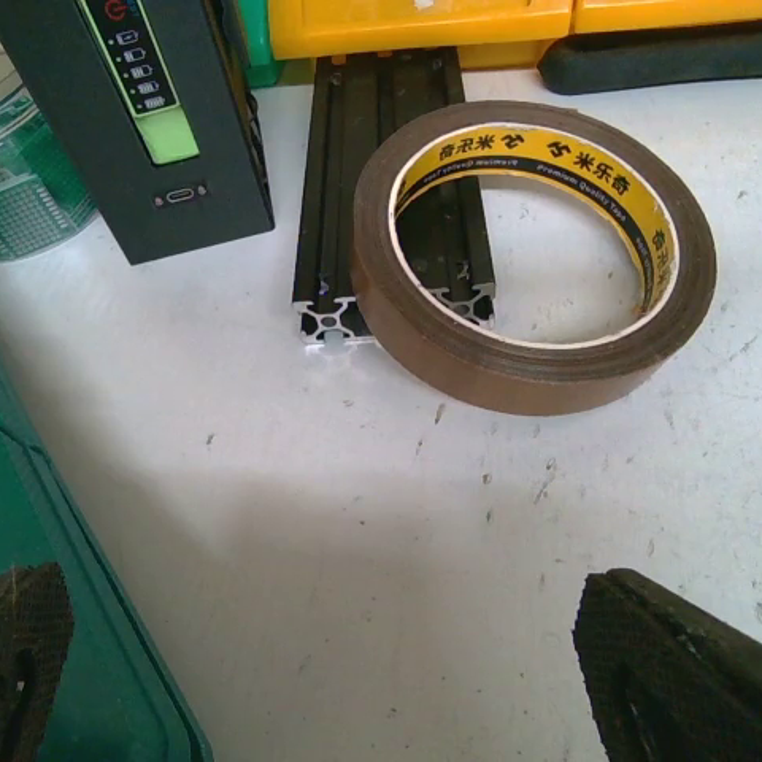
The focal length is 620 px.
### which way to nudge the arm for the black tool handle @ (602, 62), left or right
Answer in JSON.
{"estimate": "right"}

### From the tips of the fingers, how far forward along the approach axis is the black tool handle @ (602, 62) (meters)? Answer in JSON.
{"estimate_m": 0.199}

